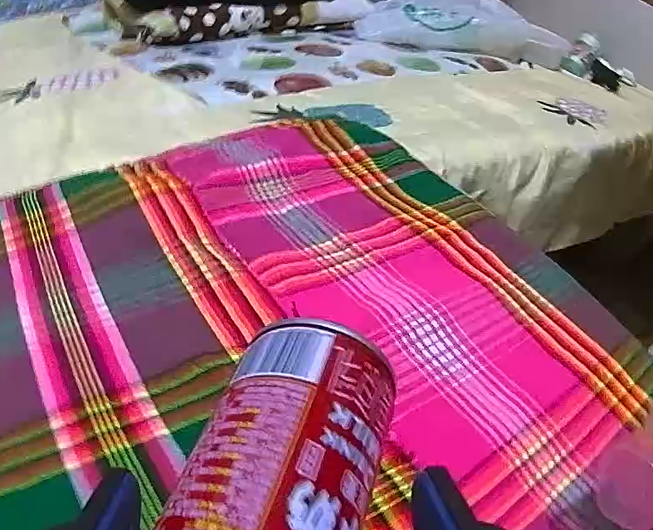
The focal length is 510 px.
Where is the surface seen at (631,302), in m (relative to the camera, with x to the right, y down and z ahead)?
(0.695, 0.058, 1.013)

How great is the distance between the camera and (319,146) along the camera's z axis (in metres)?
0.34

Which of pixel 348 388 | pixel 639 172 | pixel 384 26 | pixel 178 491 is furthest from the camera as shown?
pixel 384 26

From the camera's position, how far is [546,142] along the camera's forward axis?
0.67 metres

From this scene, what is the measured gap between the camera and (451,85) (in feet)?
2.60

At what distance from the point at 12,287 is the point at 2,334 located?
3.1 centimetres

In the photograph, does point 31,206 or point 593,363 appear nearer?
point 593,363

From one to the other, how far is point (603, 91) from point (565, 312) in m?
0.98

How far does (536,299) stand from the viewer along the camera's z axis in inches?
10.07

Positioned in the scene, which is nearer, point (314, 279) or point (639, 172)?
point (314, 279)

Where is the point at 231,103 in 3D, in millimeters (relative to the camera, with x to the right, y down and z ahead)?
(-115, -206, 614)

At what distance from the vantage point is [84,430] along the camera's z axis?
0.534 ft

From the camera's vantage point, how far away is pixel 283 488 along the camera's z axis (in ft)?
0.36

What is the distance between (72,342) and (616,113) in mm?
1025

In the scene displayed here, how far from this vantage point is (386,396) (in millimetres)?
149

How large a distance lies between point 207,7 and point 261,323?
2.778ft

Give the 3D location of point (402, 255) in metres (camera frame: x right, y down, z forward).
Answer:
(0.039, -0.005, 0.265)

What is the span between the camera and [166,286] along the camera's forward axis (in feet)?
0.74

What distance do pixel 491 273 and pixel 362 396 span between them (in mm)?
154

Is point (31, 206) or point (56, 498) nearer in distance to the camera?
point (56, 498)

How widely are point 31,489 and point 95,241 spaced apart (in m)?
0.14

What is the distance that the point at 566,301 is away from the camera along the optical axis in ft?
0.85

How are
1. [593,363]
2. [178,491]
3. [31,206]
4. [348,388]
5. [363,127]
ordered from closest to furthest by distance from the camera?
[178,491], [348,388], [593,363], [31,206], [363,127]
